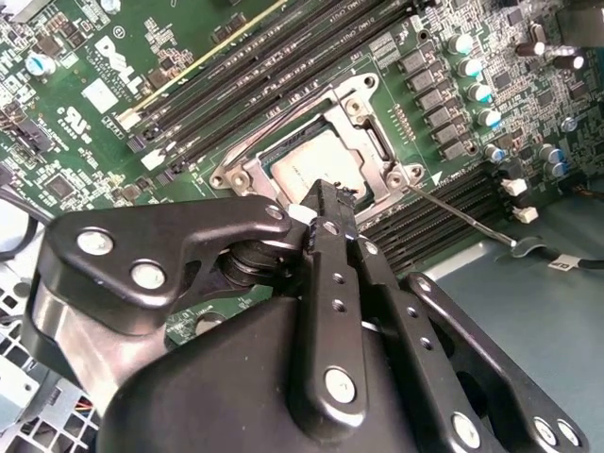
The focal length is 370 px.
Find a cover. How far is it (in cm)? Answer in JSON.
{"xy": [363, 128], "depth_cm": 19.1}
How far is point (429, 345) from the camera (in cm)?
8.6
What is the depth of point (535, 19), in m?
0.176
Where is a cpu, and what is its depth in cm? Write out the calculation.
Pixel: (313, 165)
Edges: (289, 199), (352, 156)
Span in pixels = sqrt((352 - 289)^2 + (199 - 156)^2) = 76 px
Real span ≈ 4.0 cm
Distance from the camera = focal length * real span / span in pixels = 370 * 4.0 / 76 = 19.5 cm
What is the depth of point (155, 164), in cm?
18.1
